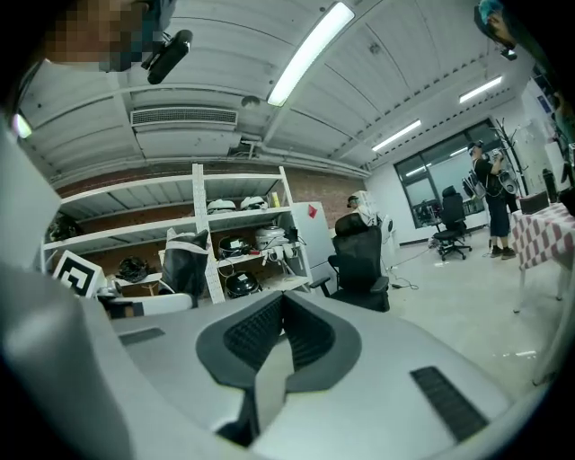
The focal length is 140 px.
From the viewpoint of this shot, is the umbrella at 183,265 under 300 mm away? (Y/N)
Y
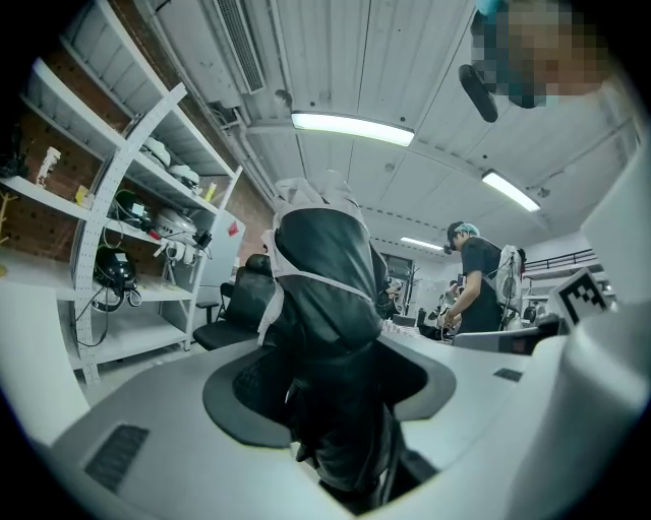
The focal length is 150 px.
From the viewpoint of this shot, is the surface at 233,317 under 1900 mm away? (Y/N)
Y
